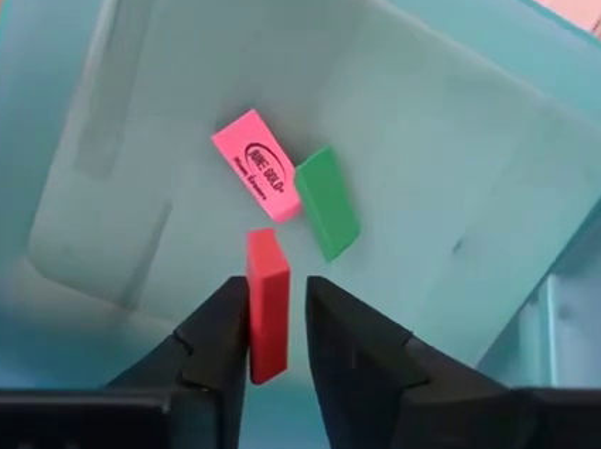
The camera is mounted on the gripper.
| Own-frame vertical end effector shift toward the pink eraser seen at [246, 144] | Up. |
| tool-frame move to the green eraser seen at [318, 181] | Right 2.2 centimeters, up 0.5 centimeters, forward 9.0 centimeters. |
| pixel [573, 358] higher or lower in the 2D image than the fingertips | Lower. |
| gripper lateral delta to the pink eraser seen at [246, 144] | Left 0.9 centimeters. |
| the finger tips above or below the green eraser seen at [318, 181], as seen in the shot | Below. |
